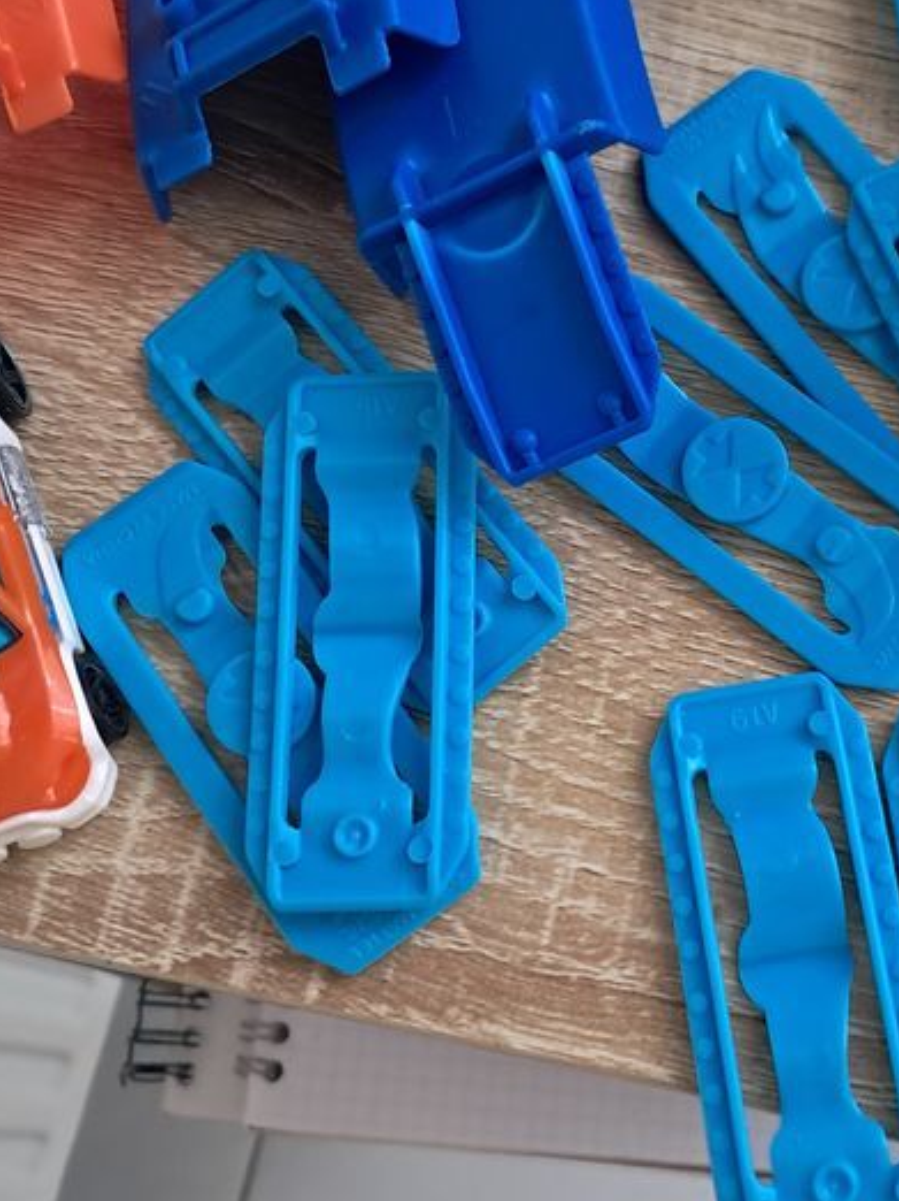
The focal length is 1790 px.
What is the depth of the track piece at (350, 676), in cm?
21.2
